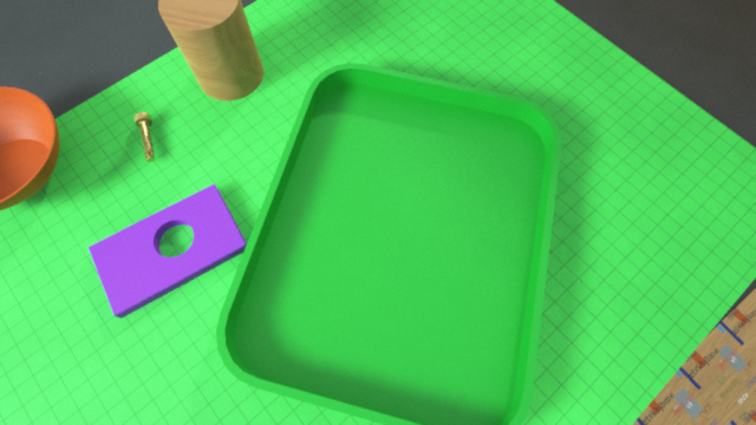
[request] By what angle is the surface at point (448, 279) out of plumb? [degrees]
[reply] about 90°
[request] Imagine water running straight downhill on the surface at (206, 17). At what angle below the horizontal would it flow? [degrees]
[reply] about 0°
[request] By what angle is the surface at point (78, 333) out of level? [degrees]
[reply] about 0°
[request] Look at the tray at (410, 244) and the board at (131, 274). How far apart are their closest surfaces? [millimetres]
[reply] about 5mm
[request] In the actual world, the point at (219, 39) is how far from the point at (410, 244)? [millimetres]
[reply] about 180mm
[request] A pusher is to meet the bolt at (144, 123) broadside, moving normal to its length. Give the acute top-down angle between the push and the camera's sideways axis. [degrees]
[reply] about 20°
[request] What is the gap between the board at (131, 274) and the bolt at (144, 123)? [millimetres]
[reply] about 41mm
